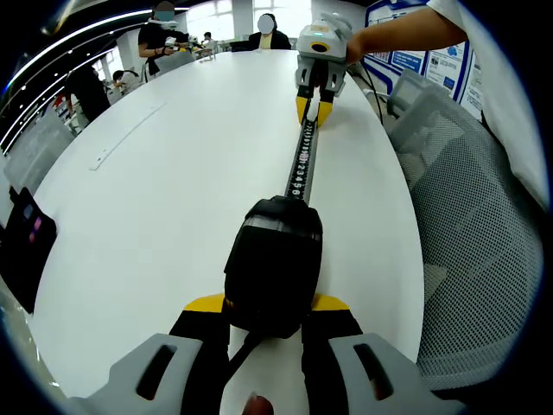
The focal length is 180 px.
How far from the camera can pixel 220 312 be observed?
0.274 feet

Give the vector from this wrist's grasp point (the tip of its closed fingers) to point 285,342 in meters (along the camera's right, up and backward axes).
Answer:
(0.007, -0.049, -0.005)

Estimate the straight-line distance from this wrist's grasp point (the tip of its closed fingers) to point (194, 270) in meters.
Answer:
0.086

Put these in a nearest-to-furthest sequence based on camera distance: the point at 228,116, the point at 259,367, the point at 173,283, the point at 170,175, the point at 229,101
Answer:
the point at 259,367, the point at 173,283, the point at 170,175, the point at 228,116, the point at 229,101

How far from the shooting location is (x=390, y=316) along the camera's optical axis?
0.412ft

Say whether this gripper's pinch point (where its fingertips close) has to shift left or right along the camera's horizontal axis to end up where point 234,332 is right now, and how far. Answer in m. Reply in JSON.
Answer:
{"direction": "left", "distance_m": 0.034}

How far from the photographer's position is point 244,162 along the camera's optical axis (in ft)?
0.781

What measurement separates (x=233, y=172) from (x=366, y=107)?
1.291ft

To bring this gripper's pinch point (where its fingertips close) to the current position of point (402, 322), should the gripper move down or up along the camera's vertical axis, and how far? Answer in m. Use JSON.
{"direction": "down", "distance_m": 0.052}

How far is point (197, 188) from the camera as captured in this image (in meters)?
0.213

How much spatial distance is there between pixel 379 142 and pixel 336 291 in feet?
0.909

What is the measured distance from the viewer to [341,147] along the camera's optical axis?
0.261 meters

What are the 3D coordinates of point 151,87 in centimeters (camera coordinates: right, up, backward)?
(-60.6, 61.7, -61.5)

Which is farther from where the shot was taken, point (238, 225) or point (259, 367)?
point (238, 225)

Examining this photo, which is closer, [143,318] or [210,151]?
[143,318]

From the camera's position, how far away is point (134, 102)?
1.649 ft

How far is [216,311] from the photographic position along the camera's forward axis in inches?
3.29

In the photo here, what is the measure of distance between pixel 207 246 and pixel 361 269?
0.152m

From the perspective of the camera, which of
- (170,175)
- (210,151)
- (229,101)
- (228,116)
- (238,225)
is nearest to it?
(238,225)

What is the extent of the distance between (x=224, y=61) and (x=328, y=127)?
97.7 cm

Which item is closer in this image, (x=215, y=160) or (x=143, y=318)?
(x=143, y=318)

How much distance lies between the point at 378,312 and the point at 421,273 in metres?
0.079

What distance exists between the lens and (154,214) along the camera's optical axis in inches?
7.51

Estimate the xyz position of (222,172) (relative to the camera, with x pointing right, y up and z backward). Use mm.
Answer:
(-64, 49, -228)

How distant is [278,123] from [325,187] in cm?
16.3

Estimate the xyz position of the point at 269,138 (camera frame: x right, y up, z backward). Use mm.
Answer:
(-5, 111, -270)

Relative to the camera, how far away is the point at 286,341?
0.121 metres
